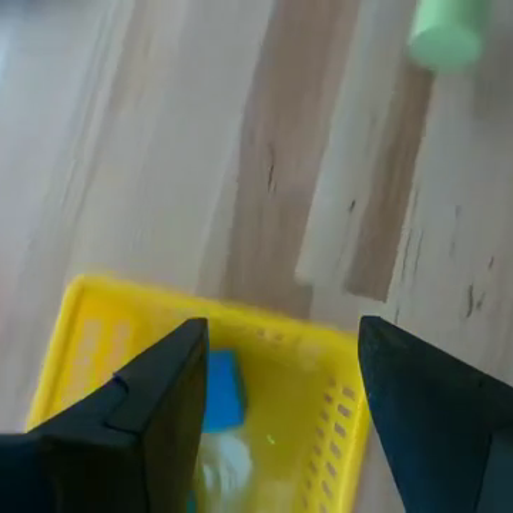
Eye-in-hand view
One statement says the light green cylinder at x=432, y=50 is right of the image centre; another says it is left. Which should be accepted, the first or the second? The first
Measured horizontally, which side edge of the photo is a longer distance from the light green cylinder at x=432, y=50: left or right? Left
